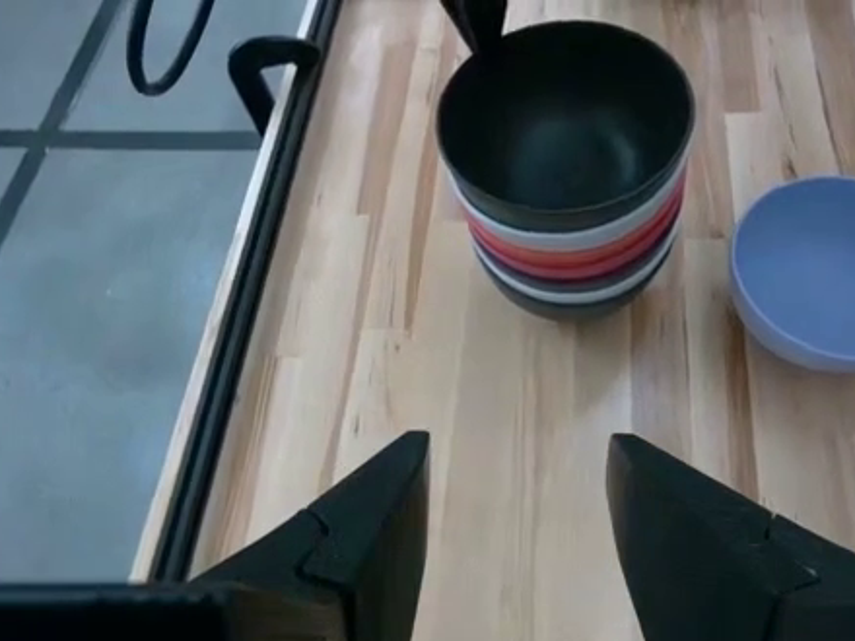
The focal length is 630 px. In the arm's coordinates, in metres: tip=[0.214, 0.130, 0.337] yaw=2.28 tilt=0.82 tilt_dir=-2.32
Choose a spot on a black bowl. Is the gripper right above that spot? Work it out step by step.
Black bowl: pixel (566, 105)
Spot straight below the gripper: (557, 617)
Gap right in the picture ≈ 0.028 m
Gap up in the picture ≈ 0.301 m
Picture right, in the arm's axes = (cos(yaw), sin(yaw)) = (cos(2.28), sin(2.28)) = (-0.651, 0.759)
Picture up, in the arm's axes = (-sin(yaw), cos(yaw)) = (-0.759, -0.651)
Move = gap right × picture right + gap up × picture up = 0.028 × (-0.651, 0.759) + 0.301 × (-0.759, -0.651) = (-0.247, -0.175) m
Target = tip + move = (0.214, 0.130) + (-0.247, -0.175) = (-0.033, -0.045) m
Distance to move = √((-0.247)² + (-0.175)²) = 0.303 m
Lined up (within 0.02 m)? 0.303 ≥ 0.02, so no
